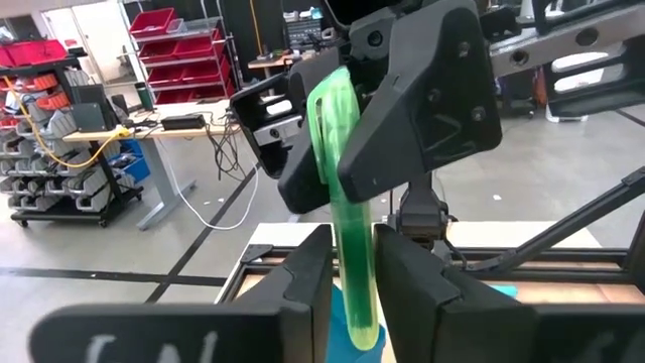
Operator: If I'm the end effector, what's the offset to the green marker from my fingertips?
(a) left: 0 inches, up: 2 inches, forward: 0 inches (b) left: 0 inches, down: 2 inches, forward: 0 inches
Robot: a
